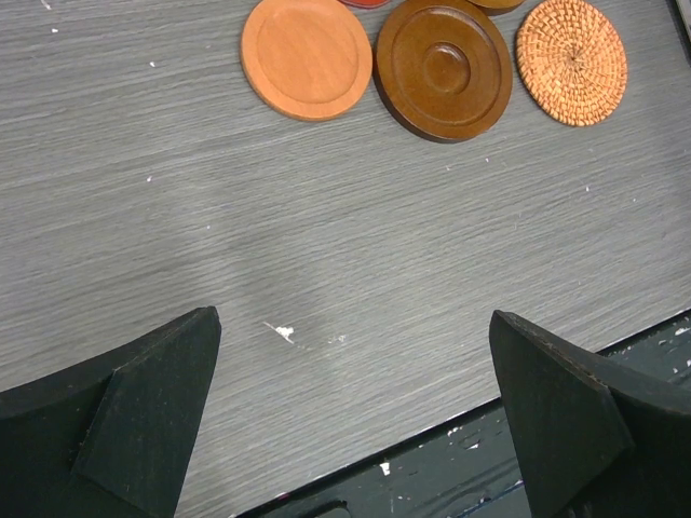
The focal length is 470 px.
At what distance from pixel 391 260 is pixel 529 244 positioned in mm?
116

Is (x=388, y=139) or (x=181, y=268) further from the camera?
(x=388, y=139)

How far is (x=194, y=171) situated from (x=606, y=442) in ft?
0.901

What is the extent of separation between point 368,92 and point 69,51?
0.618 feet

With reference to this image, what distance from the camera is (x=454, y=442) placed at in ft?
1.094

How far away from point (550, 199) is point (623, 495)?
1.074 feet

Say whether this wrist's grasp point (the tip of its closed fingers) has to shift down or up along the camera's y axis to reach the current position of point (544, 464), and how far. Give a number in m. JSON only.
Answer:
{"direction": "down", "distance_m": 0.028}

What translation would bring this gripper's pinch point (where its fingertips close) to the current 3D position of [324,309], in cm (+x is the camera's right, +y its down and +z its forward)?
(-1.6, 1.5, 16.5)

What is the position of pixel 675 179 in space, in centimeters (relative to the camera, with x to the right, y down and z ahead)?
(29.4, -7.1, 40.1)

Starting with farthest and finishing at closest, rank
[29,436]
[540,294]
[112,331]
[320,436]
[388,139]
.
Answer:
[540,294]
[388,139]
[320,436]
[112,331]
[29,436]

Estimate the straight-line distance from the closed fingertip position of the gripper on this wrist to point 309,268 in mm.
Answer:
166

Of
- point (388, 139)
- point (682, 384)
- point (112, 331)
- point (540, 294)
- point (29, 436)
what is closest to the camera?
point (29, 436)

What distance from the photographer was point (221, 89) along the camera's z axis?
305mm

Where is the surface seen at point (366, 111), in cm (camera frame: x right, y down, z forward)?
(1.5, -10.4, 32.9)

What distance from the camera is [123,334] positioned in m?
0.283

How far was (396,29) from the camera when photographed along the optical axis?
32.7 cm

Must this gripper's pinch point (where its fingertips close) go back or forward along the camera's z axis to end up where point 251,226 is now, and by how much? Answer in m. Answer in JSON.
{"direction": "forward", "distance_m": 0.156}

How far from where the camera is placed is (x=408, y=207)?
1.095 feet

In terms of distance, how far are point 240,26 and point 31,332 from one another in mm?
229

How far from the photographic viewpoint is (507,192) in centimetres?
35.6

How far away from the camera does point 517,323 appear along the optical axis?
4.91 inches

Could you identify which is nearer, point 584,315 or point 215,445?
point 215,445

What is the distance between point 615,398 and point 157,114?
29.5 cm

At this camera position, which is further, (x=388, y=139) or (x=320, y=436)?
(x=388, y=139)

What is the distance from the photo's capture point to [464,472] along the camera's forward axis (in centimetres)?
33.4

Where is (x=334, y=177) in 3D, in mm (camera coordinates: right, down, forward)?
(-7, -56, 321)

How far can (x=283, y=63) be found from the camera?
1.016ft
